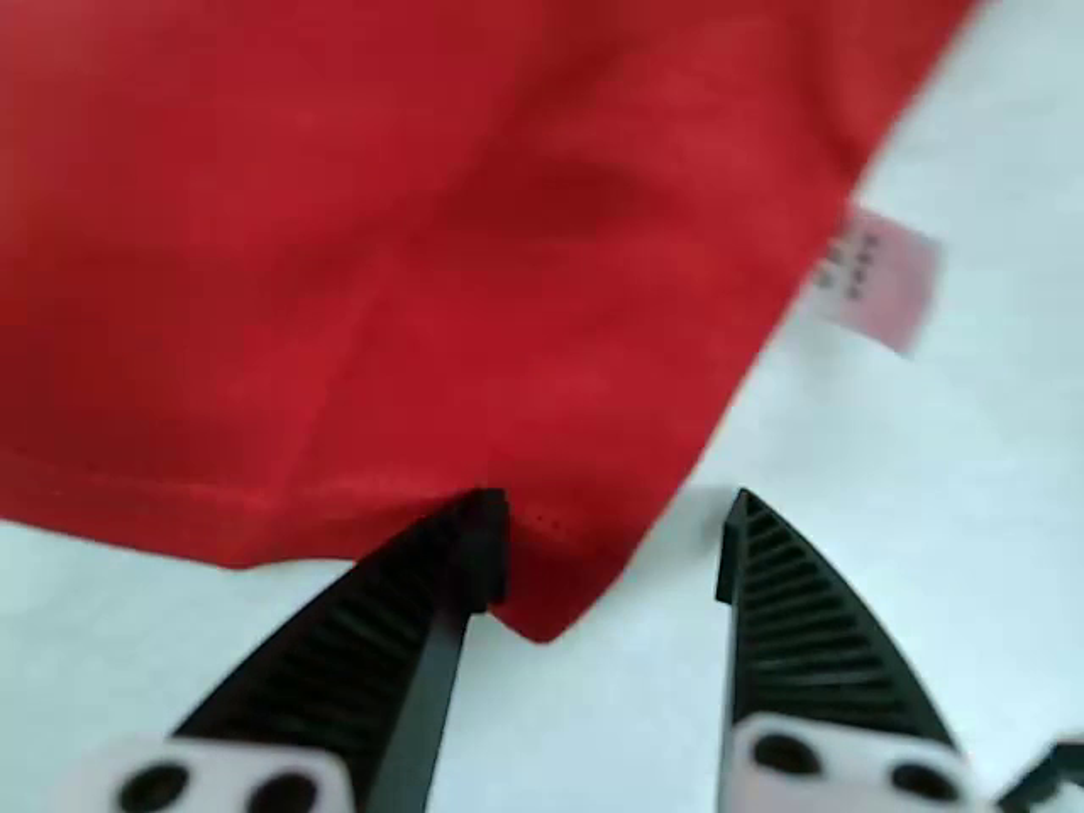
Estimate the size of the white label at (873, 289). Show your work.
Physical size: about 1.6 cm
Opposite edges: (854, 330), (903, 226)
Size in pixels = sqrt((903 - 854)^2 + (330 - 226)^2) = 115 px
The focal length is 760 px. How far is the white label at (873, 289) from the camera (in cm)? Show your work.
Distance from the camera = focal length * physical size / size in pixels = 760 * 1.6 / 115 = 10.6 cm
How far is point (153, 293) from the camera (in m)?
0.113
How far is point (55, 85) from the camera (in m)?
0.100
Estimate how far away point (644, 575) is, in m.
0.134
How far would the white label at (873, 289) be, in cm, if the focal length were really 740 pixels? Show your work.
Distance from the camera = focal length * physical size / size in pixels = 740 * 1.6 / 115 = 10.3 cm
